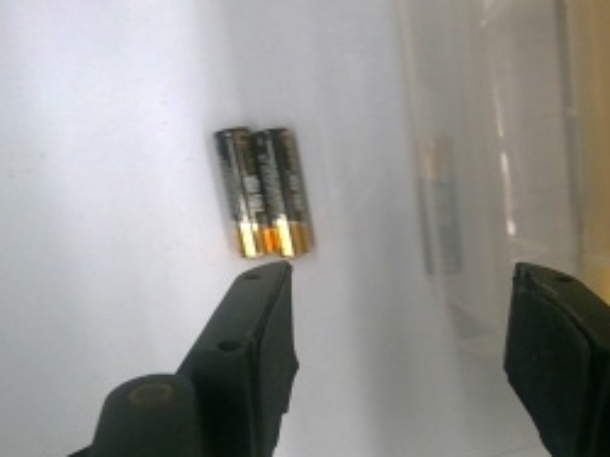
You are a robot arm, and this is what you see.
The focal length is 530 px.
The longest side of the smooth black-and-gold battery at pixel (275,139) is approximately 48mm.
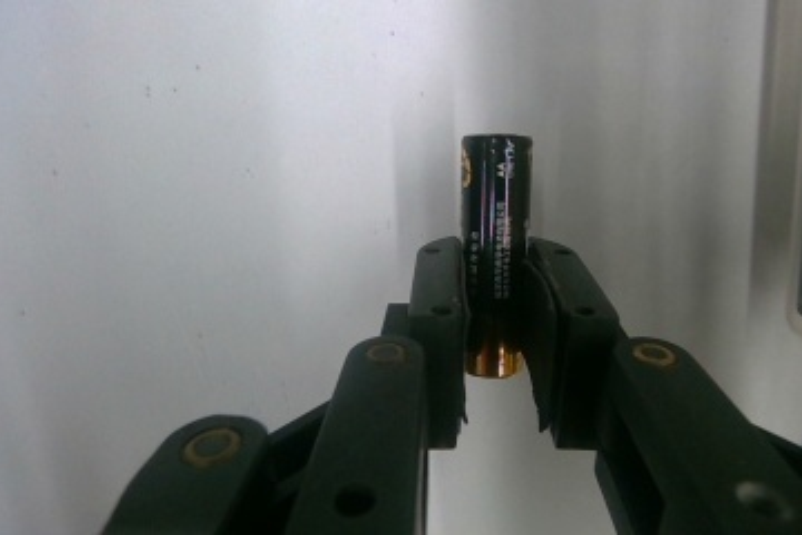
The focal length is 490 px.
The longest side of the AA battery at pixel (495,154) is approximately 45mm.
